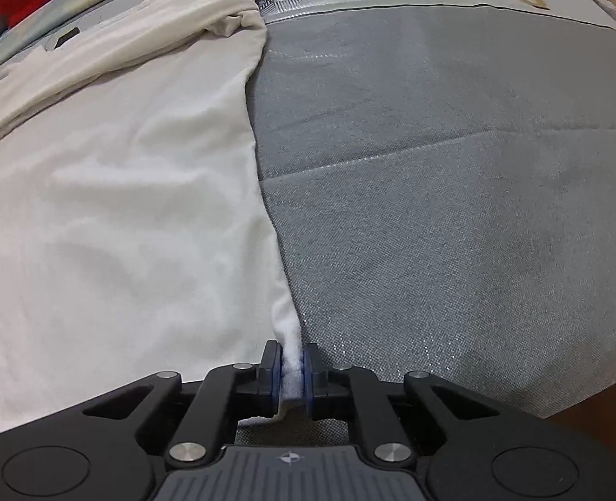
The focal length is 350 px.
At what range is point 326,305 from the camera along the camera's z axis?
0.184 meters

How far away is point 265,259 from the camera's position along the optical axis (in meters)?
0.192

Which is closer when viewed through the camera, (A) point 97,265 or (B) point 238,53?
(A) point 97,265

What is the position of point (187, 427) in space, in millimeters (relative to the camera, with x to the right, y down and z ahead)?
(-25, 36, 62)

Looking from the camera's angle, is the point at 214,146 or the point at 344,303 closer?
the point at 344,303

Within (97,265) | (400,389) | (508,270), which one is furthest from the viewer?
(97,265)

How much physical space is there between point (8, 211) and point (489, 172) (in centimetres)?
41.2

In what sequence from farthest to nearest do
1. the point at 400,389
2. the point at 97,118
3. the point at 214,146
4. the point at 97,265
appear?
the point at 97,118 > the point at 214,146 > the point at 97,265 > the point at 400,389

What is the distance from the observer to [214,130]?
0.793ft

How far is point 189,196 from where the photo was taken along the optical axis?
0.218m

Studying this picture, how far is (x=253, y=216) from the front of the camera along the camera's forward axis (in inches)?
8.10

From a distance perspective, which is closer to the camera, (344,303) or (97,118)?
(344,303)

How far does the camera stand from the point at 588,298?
0.548ft

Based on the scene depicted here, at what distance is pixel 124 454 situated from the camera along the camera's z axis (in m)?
0.049

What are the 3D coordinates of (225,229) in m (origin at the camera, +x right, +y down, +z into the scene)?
(-0.049, -0.013, 0.204)

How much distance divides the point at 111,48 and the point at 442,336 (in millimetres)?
421

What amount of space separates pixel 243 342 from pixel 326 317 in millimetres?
45

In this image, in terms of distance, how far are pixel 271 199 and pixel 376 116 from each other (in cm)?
10.0

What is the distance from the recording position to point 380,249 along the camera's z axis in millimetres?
194

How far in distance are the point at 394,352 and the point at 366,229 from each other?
0.071m

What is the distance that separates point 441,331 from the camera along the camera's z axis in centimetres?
17.2

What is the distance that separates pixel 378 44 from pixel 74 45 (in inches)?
17.48

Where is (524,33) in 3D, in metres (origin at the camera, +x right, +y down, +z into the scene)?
(0.246, -0.249, 0.279)
